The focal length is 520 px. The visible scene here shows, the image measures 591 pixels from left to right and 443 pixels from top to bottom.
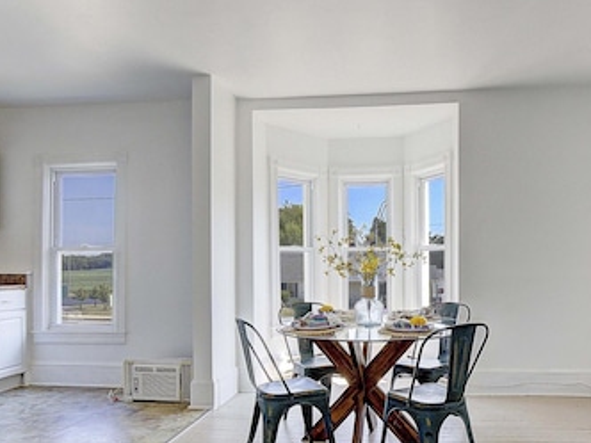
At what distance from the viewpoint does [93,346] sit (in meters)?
5.20

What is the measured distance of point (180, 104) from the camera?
5184 mm

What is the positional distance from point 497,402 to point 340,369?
1710 mm

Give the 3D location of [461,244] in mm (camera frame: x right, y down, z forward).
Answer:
(1475, 209, 4440)

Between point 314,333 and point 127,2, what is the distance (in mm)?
2213

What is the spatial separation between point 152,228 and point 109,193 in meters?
0.61

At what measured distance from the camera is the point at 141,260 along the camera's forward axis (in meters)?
5.14

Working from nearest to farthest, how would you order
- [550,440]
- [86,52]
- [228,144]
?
[550,440] < [86,52] < [228,144]

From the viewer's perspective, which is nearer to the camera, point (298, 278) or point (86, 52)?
point (86, 52)

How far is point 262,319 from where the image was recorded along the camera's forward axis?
5.18 m

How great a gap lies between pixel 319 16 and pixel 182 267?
2.74 meters

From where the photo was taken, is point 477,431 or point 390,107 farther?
point 390,107

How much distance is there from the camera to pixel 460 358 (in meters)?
2.60

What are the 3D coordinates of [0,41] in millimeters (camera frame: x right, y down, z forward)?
(-1974, -1202, 3865)

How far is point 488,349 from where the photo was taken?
14.2 feet

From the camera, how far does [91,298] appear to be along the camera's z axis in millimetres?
5301

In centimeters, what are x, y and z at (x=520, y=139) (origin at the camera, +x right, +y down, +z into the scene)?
(199, -71, 444)

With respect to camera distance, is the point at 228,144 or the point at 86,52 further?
the point at 228,144

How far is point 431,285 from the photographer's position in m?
5.40

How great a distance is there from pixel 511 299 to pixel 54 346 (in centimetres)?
436

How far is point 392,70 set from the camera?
13.5 ft

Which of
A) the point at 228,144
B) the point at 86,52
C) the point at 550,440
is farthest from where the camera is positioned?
the point at 228,144

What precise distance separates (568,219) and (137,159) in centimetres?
402
